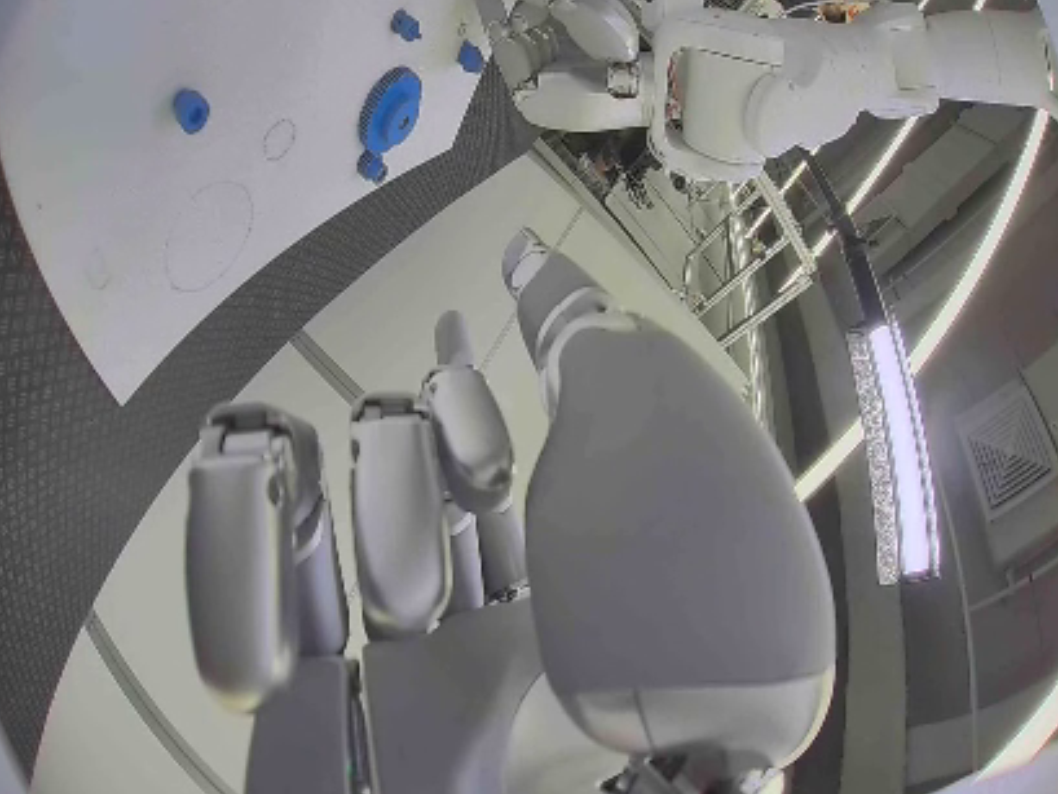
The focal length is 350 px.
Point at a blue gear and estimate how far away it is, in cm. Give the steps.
Pixel: (391, 109)
Edges: (370, 152), (411, 71)
Size in the image = sqrt((411 - 370)**2 + (152 - 71)**2) = 91 px
Physical size ~ 6.0 cm
Distance from the camera = focal length * physical size / size in the image = 350 * 6.0 / 91 = 23.1 cm
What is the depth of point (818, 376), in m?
2.241
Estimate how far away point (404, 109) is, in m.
0.225
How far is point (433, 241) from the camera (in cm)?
112.0
